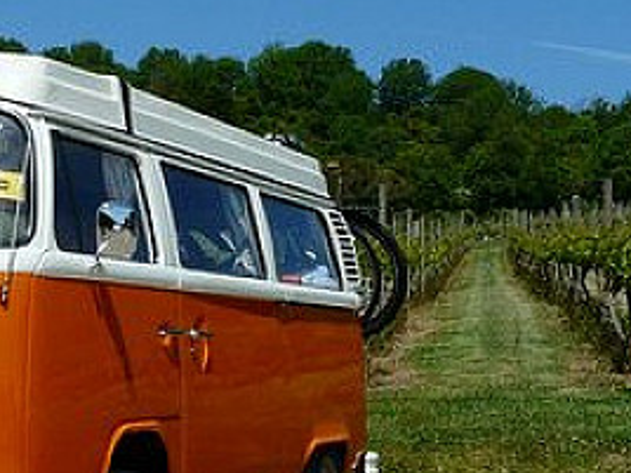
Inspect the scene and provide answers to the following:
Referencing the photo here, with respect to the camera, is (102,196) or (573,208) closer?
(102,196)

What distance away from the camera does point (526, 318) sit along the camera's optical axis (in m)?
33.8

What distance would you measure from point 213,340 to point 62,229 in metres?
1.57

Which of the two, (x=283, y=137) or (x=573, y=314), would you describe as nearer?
(x=283, y=137)

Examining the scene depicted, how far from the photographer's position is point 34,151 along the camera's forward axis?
684 cm

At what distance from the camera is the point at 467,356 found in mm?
25228

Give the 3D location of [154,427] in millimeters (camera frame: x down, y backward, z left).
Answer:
(790, -7529, 667)

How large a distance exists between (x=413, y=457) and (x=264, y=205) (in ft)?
11.1

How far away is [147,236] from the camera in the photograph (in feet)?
25.5

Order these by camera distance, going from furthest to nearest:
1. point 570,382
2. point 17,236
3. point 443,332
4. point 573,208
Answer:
point 573,208 > point 443,332 > point 570,382 > point 17,236

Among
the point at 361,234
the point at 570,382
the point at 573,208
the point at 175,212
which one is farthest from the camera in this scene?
the point at 573,208

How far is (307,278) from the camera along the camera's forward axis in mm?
9971

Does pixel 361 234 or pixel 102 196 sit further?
pixel 361 234

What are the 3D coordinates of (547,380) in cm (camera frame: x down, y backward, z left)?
(172, -2156, -278)

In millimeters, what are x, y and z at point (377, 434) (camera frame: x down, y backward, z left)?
(1511, -13810, -478)

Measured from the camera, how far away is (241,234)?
904cm

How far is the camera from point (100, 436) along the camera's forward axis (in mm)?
7007

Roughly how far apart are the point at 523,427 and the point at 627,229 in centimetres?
1627

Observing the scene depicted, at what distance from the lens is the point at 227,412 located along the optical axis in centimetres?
845

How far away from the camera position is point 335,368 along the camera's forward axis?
33.7ft

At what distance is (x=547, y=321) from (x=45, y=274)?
27.1 meters

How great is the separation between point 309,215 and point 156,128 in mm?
2400

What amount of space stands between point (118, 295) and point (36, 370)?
0.82 metres
